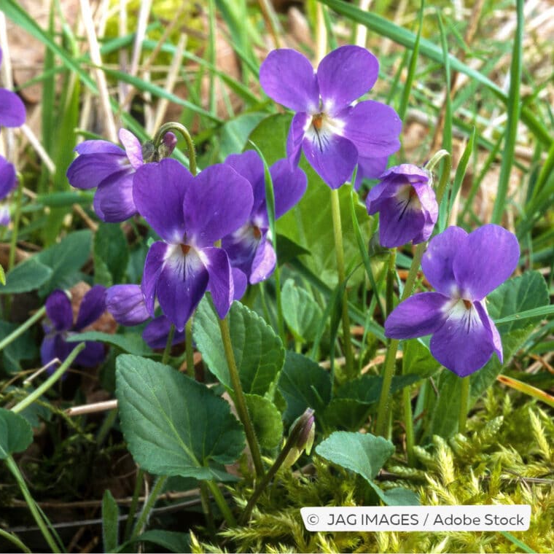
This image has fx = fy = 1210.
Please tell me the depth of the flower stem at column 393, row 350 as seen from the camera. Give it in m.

0.182

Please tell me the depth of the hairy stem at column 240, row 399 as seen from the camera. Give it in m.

0.179

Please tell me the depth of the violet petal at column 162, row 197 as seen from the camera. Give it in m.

0.162

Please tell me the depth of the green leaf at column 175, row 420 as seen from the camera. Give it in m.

0.182

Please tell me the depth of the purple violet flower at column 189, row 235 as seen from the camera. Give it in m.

0.165

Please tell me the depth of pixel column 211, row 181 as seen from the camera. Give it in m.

0.160

